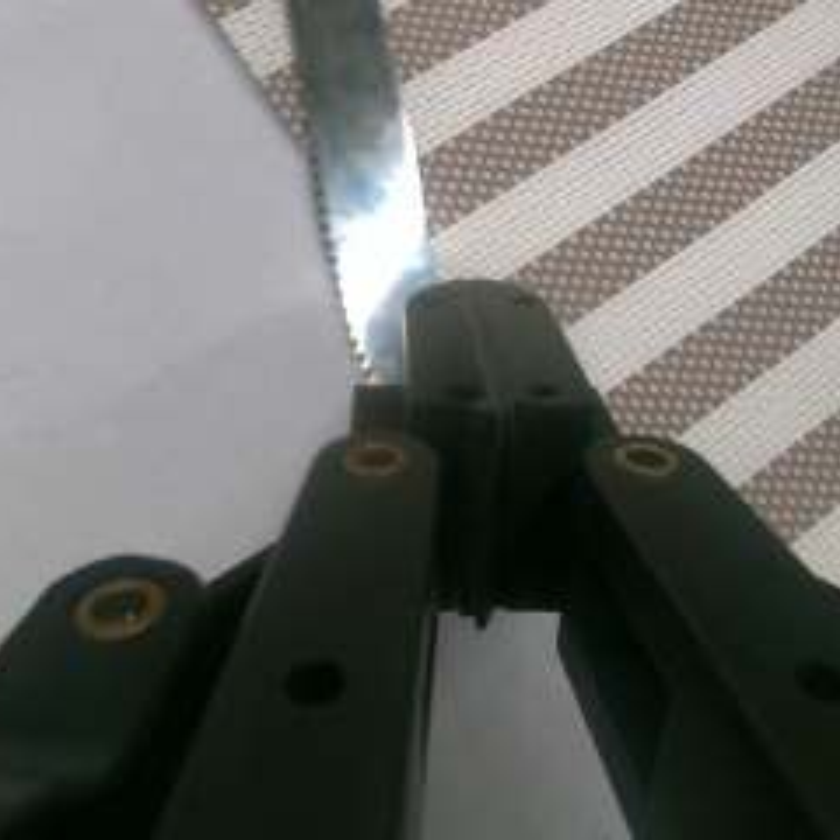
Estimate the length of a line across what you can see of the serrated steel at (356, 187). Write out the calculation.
Real size ≈ 1.6 cm
Endpoints: (315, 195), (419, 176)
Size in the image = √((419 - 315)² + (195 - 176)²) = 106 px
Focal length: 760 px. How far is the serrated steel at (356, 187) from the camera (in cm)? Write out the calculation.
Depth = focal length × real size / size in the image = 760 × 1.6 / 106 = 11.5 cm
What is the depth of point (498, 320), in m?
0.094
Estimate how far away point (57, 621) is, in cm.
6.0
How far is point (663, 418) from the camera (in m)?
0.113
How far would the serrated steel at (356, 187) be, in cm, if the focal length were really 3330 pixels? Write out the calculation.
Depth = focal length × real size / size in the image = 3330 × 1.6 / 106 = 50.3 cm
